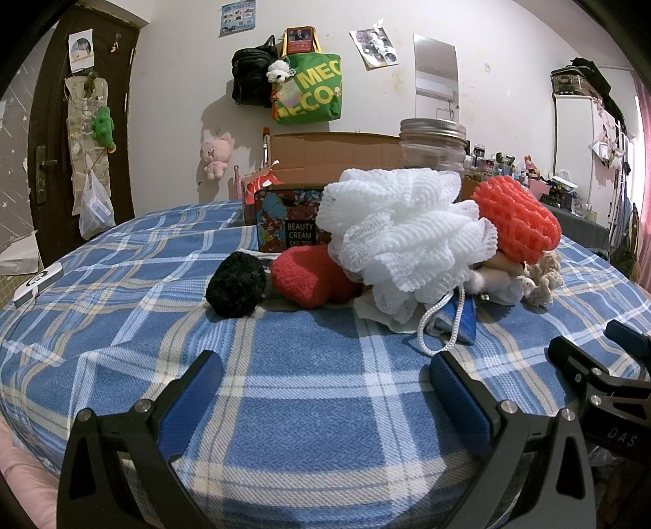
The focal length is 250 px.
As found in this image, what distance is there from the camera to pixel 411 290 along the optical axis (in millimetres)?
112

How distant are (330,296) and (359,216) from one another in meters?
0.055

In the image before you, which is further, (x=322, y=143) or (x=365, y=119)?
(x=365, y=119)

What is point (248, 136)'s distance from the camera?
1.127m

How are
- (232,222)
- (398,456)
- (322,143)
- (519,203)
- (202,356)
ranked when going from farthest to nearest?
(322,143) > (232,222) > (519,203) > (202,356) > (398,456)

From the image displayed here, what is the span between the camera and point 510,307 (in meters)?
0.153

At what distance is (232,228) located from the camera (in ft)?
0.868

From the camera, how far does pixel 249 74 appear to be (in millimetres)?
806

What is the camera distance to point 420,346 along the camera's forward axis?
11.9 cm

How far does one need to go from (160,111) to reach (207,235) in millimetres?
1454

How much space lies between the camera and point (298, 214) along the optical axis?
17.6 cm

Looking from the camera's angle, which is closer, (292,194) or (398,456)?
(398,456)

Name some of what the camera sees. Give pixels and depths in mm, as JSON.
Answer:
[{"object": "plaid tablecloth", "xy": [305, 387], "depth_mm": 100}]

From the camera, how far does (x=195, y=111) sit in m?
1.012

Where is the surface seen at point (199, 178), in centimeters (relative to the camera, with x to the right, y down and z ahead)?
(-72.3, -59.3, 120.8)

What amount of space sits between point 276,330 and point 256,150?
132.1 cm

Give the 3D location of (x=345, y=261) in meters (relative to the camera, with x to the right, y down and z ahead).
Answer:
(0.009, -0.010, 0.122)

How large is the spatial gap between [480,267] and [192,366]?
0.171m
